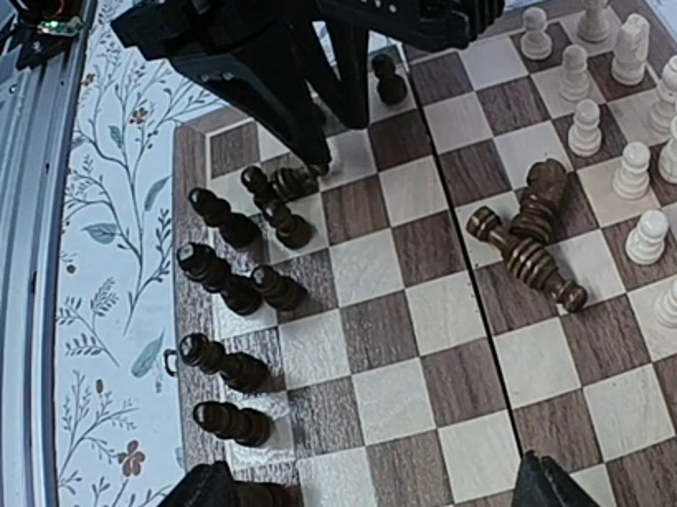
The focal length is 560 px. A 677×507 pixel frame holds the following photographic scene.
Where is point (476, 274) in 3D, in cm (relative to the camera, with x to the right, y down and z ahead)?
(5.7, 0.9, 23.0)

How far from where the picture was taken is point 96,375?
11.92 inches

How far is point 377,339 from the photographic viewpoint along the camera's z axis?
23.4cm

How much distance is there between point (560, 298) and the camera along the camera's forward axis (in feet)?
0.67

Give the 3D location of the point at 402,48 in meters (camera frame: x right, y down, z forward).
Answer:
(0.035, -0.114, 0.298)

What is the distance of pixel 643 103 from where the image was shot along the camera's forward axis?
0.24m

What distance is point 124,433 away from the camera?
0.28 m

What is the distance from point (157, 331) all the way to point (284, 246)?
0.10 meters

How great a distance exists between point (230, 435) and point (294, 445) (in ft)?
0.10

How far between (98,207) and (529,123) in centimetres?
27.7

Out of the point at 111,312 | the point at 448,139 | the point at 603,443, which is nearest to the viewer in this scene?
the point at 603,443

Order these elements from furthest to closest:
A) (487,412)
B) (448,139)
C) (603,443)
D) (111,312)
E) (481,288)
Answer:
1. (111,312)
2. (448,139)
3. (481,288)
4. (487,412)
5. (603,443)

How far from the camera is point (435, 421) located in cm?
21.2

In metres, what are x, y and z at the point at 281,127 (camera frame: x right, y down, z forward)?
(-0.025, -0.054, 0.237)

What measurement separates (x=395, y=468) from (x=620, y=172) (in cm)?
15.2

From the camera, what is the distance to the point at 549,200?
0.22 m

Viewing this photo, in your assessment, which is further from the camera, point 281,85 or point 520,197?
point 520,197

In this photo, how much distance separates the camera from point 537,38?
257 mm

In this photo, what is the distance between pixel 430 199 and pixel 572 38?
120 mm

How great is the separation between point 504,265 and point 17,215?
355 mm

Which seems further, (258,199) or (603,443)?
(258,199)

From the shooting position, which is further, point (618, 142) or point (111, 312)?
point (111, 312)

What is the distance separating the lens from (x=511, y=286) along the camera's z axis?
22.3 cm
